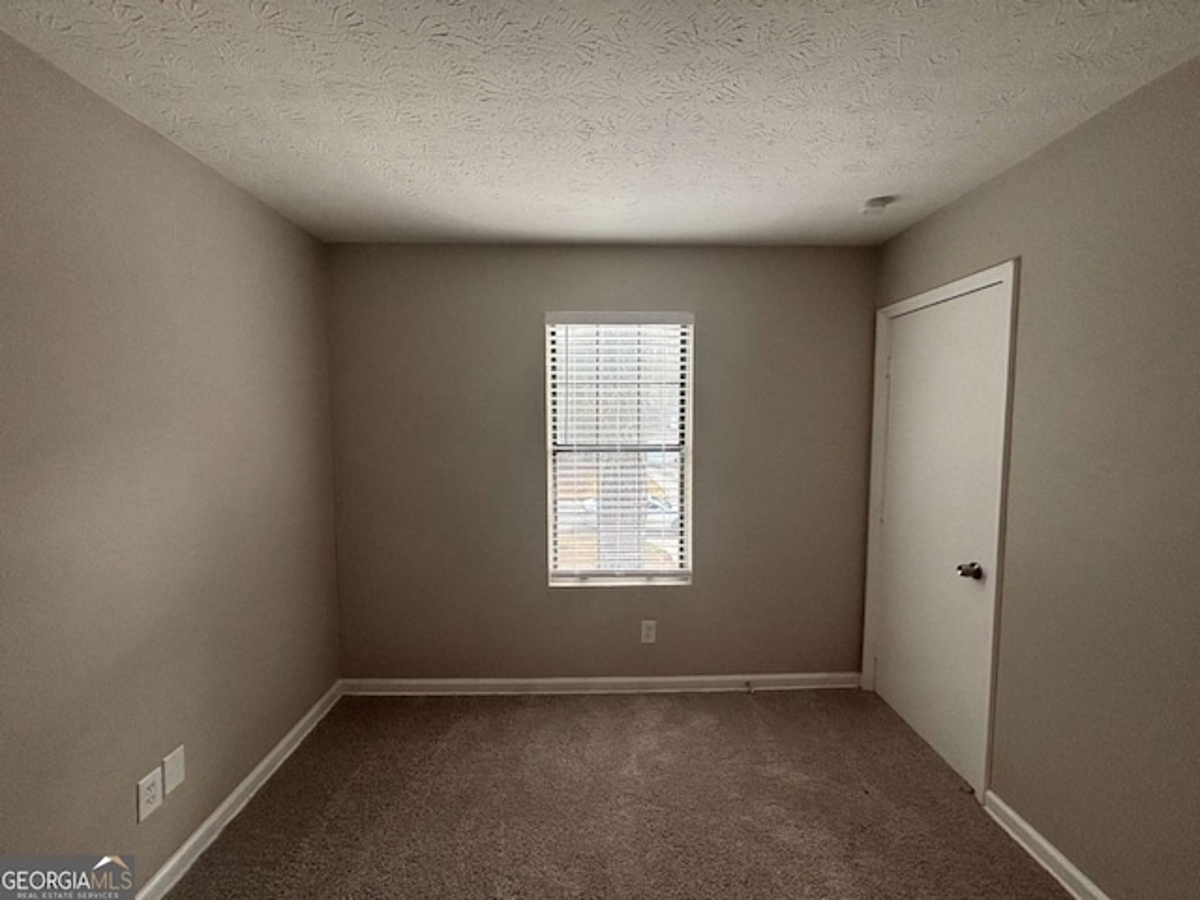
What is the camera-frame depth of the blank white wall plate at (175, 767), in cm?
170.3
